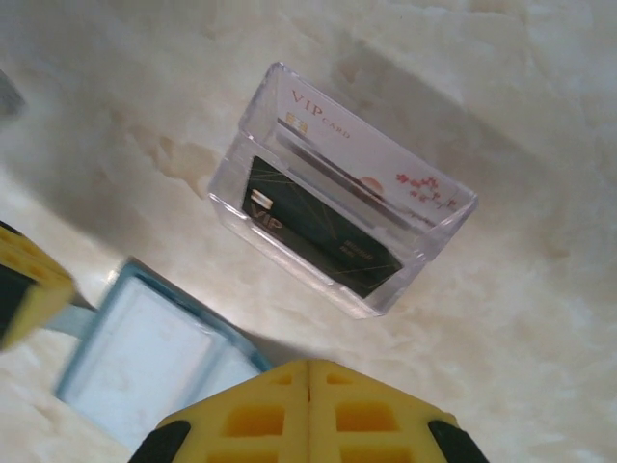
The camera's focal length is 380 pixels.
What size is the black card @ [323, 231] along its longest edge, in centimeters? Digits only.
Answer: 8
What's the z-distance of the black card @ [323, 231] from the camera, in centimeters? Digits only.
Answer: 19
